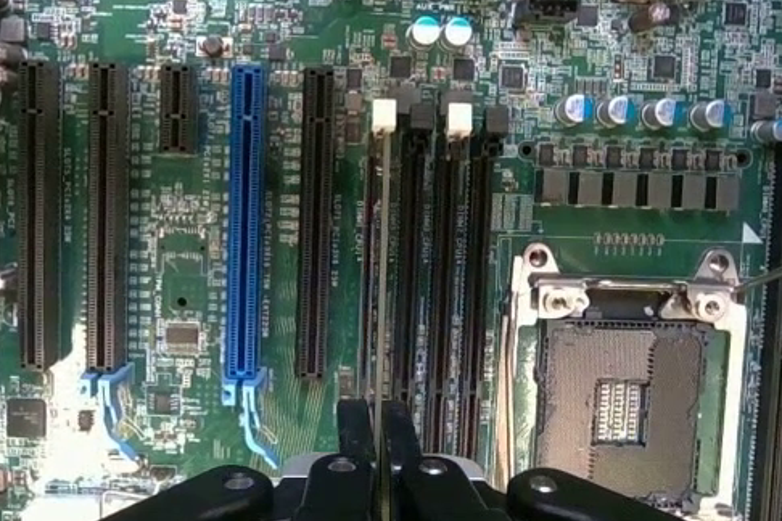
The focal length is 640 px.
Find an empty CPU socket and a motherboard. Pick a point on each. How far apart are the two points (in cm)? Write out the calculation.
Empty CPU socket: at (625, 391), depth ~ 19.3 cm
Motherboard: at (197, 319), depth ~ 19.3 cm
Difference across the image ~ 13.3 cm
Depth difference = 19.3 - 19.3 = 0.0 cm
Total distance = sqrt(difference across the image**2 + depth difference**2) = sqrt(13.3**2 + 0.0**2) = 13.3 cm
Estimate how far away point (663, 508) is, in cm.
19.5
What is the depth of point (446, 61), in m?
0.19
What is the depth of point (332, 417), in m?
0.20
